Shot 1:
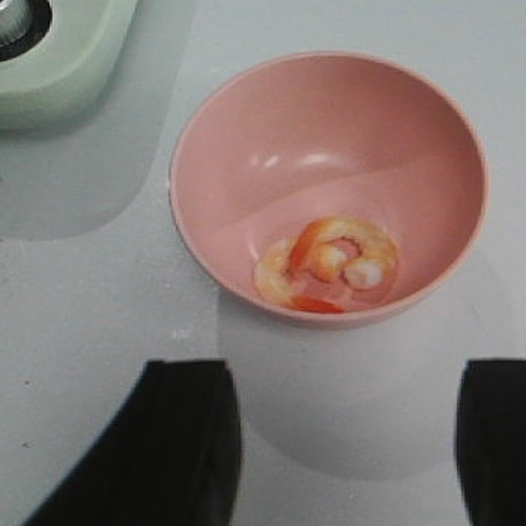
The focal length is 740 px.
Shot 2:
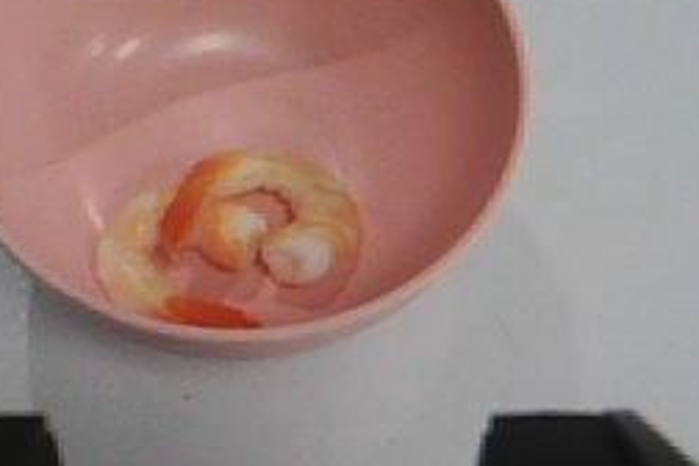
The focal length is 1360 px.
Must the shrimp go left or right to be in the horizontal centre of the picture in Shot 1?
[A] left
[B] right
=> A
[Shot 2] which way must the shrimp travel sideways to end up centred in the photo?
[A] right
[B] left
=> A
